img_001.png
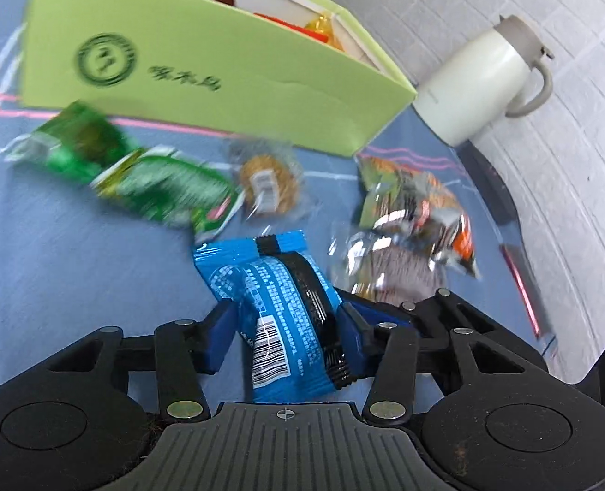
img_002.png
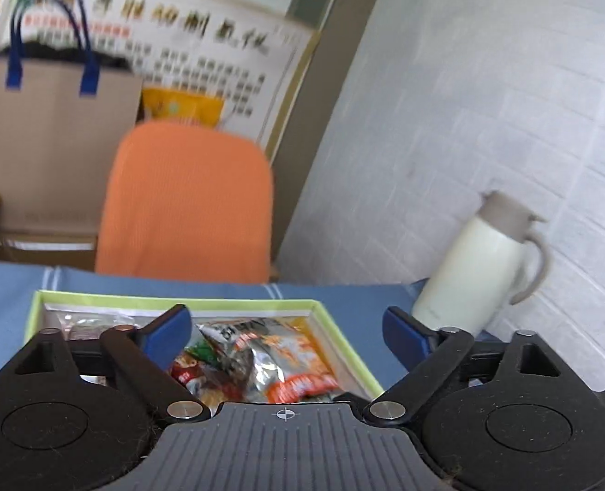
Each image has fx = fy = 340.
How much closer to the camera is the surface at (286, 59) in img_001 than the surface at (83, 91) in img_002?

14.3 in

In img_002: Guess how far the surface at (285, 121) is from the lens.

41.4 in

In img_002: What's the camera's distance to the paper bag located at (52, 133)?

21.8 in

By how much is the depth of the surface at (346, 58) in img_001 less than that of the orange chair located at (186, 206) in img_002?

18.2 in

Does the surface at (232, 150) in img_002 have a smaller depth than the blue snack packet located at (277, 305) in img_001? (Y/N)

N

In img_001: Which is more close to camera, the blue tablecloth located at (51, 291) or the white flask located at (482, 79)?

the blue tablecloth

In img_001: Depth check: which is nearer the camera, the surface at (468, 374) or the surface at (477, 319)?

the surface at (468, 374)

